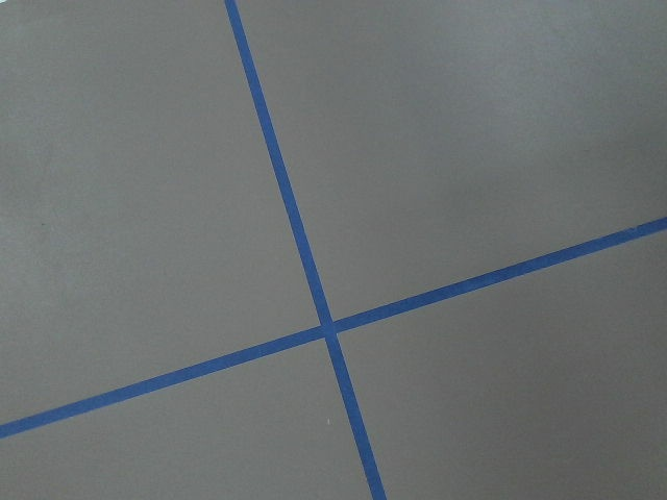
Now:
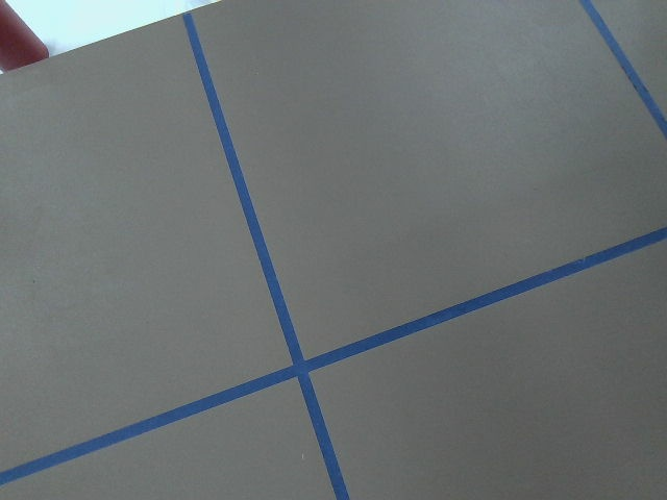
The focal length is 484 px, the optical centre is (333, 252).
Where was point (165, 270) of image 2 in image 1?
[185, 218]
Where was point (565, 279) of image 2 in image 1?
[615, 248]
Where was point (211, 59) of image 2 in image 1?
out of view
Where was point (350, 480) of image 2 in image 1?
[378, 448]
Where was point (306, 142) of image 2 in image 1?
[342, 88]
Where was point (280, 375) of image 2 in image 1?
[307, 335]
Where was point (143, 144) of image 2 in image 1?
[163, 82]
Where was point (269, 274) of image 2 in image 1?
[297, 228]
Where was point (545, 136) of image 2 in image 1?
[600, 95]
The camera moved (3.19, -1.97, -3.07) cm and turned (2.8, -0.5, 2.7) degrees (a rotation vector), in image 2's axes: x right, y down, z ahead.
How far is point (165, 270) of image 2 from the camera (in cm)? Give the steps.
Same point in image 1: (185, 218)
Lens distortion: small
Corrected for the turn = (185, 218) rotated by (-2.8, 0.5, -2.7) degrees = (189, 249)
Parallax in x = 189 − 165 = 24 px
Pixels from centre = 189 − 333 = -144 px
Depth = (focal length × move right − pixels from centre × move ahead) ÷ parallax = (484 × 3.19 − (-144) × (-3.07)) ÷ 24 = (1543.96 − 442.08) ÷ 24 = 1101.88 ÷ 24 = 45.9 cm
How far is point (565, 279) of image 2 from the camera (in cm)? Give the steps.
Same point in image 1: (615, 248)
Lens distortion: small
Corrected for the turn = (615, 248) rotated by (-2.8, 0.5, -2.7) degrees = (621, 258)
Parallax in x = 621 − 565 = 56 px
Pixels from centre = 621 − 333 = 288 px
Depth = (focal length × move right − pixels from centre × move ahead) ÷ parallax = (484 × 3.19 − 288 × (-3.07)) ÷ 56 = (1543.96 − (-884.16)) ÷ 56 = 2428.12 ÷ 56 = 43.4 cm
